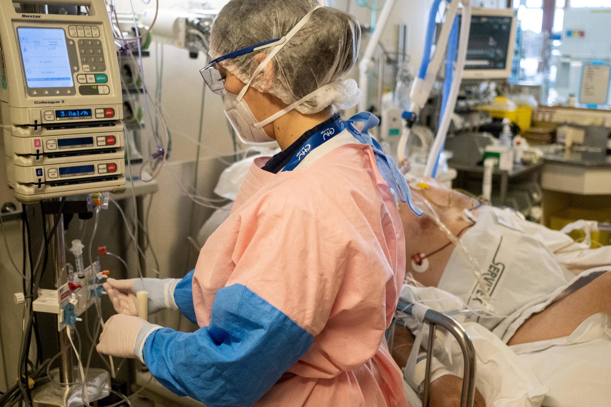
Question: need width of the blue lanyard
Answer: The physical width of the blue lanyard comes out to 0.02 m.

Question: How long is the safety glasses in actual size?
Answer: The longest measurement of the safety glasses is around 0.17 m.

